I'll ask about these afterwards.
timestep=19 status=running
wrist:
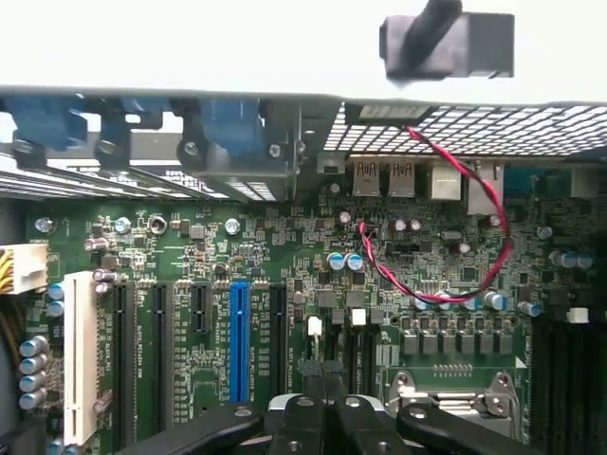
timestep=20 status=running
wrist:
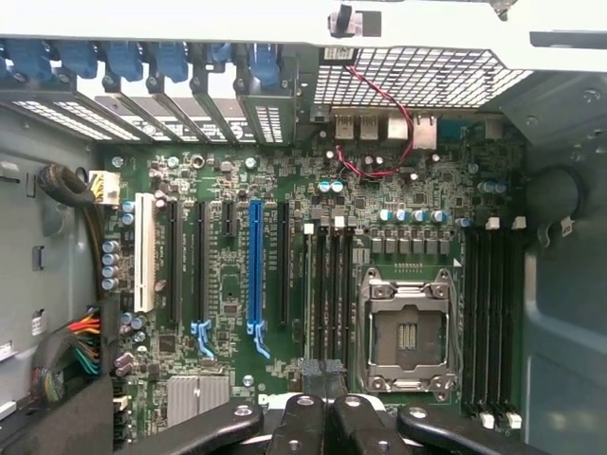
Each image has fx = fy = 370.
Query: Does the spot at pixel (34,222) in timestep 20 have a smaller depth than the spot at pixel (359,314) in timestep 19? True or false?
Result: false
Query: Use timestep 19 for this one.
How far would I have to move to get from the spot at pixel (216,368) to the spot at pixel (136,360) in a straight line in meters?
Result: 0.043 m
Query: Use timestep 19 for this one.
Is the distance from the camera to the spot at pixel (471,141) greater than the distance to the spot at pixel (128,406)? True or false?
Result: false
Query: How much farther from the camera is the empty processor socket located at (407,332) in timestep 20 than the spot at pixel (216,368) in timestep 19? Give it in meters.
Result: 0.083 m
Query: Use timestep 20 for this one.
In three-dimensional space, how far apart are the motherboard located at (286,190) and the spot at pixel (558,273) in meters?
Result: 0.202 m
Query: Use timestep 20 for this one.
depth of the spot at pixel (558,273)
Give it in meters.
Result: 0.257 m
